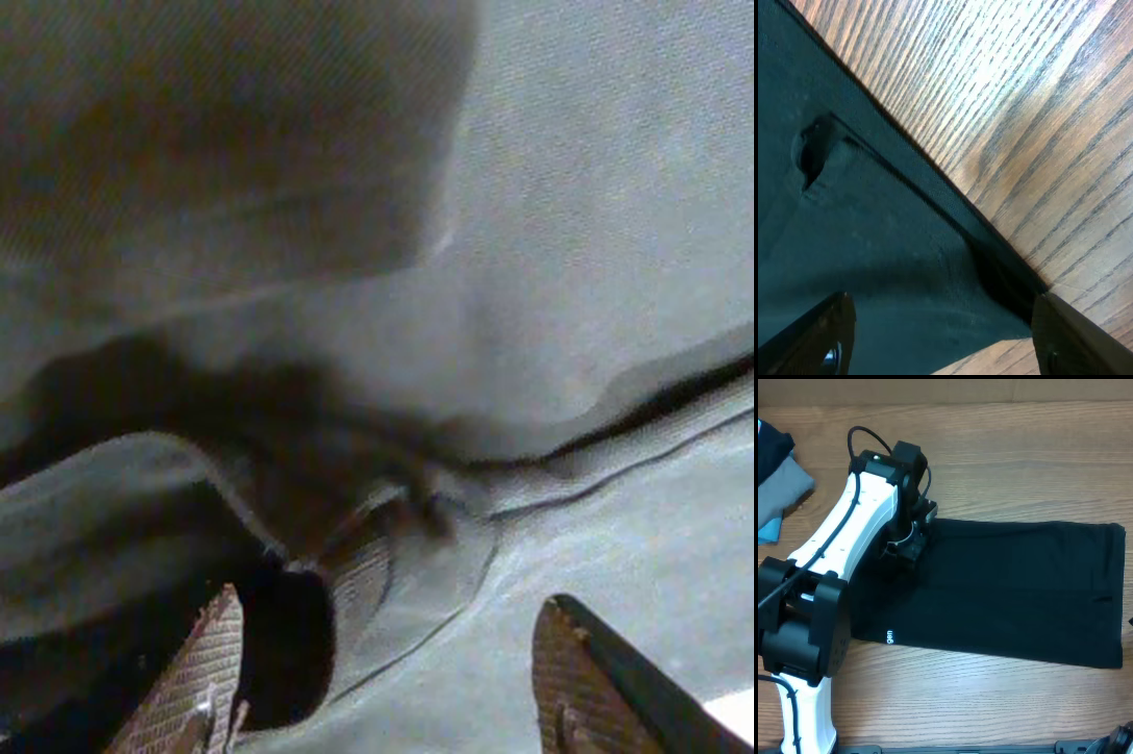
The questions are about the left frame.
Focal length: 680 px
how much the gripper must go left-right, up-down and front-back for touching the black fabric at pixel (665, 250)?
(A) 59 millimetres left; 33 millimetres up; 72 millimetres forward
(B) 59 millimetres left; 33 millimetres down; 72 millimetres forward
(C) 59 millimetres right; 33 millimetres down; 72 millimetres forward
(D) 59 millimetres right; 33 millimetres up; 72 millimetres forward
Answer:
D
